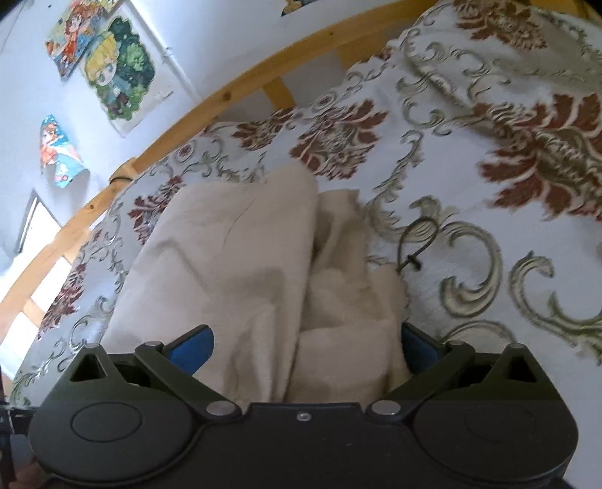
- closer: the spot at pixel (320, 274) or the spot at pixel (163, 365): The spot at pixel (163, 365).
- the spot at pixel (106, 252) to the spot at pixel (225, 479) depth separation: 42.3 centimetres.
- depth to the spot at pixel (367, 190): 26.7 centimetres.
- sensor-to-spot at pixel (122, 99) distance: 60.9 centimetres.
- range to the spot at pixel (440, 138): 24.8 centimetres.
